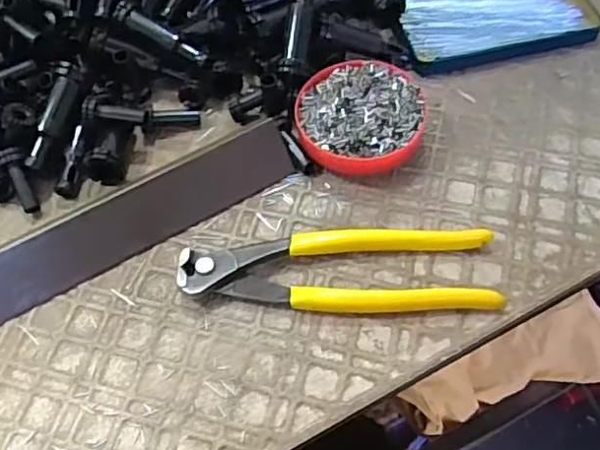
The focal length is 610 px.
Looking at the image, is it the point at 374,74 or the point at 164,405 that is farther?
the point at 374,74

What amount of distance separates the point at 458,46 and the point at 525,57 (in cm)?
4.7

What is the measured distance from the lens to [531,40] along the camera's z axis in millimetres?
422

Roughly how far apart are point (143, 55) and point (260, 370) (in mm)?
224

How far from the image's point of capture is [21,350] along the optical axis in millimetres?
318

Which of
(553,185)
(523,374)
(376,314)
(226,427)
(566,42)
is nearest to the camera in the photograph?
(226,427)

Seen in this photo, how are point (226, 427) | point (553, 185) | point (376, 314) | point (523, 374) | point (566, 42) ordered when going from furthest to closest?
point (523, 374), point (566, 42), point (553, 185), point (376, 314), point (226, 427)

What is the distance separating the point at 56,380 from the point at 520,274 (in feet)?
0.824

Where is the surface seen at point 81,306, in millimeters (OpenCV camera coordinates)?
(-120, 45, 331)

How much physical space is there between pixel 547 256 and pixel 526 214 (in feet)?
0.094

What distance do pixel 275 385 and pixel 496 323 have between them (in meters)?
0.118

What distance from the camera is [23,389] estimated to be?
0.307m

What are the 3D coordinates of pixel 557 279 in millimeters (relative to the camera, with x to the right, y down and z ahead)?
(138, 29, 331)

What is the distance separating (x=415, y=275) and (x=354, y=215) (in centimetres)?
5.1

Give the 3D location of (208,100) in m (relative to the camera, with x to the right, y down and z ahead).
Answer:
(-0.062, -0.082, 0.409)

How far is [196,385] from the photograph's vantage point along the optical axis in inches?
11.96

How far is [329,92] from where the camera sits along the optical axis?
1.250ft

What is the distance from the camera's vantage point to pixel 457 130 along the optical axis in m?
0.389

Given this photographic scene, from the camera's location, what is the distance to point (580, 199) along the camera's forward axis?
358mm

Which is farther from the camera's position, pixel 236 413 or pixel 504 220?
pixel 504 220

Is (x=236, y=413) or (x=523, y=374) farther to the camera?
(x=523, y=374)

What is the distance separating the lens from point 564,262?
1.102 ft

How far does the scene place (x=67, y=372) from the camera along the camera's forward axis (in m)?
0.311
